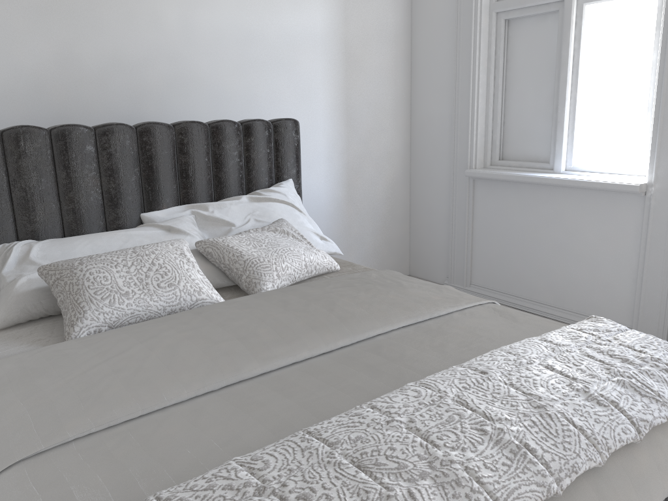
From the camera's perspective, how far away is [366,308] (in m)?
1.78

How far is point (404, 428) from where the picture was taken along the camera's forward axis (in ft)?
3.56

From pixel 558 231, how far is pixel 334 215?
138 centimetres

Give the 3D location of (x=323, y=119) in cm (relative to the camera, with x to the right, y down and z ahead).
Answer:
(-7, -81, 361)

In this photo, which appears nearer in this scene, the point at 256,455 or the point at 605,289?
the point at 256,455

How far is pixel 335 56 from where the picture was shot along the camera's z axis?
3585 millimetres

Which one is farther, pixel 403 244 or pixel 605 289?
pixel 403 244

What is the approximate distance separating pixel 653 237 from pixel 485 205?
1040 millimetres

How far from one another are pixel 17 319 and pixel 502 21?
9.92ft

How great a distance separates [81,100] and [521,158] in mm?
2494

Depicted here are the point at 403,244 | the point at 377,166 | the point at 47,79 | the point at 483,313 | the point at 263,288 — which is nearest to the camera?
the point at 483,313

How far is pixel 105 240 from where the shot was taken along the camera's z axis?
2232 millimetres

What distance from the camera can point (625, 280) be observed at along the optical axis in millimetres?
2993

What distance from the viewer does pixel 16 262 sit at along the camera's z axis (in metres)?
2.10

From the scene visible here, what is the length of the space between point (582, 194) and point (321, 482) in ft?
8.68

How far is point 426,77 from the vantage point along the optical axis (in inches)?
153

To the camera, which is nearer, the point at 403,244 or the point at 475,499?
the point at 475,499

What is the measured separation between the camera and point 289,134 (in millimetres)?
2885

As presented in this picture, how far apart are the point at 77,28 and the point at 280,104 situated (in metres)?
1.14

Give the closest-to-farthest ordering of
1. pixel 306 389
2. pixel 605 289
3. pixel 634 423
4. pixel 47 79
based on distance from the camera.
pixel 634 423, pixel 306 389, pixel 47 79, pixel 605 289

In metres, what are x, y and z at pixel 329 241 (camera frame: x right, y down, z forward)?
(-0.02, -0.04, 2.77)

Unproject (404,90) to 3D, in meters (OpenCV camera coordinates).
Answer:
(0.48, -1.09, 3.97)

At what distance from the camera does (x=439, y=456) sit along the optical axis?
100 centimetres
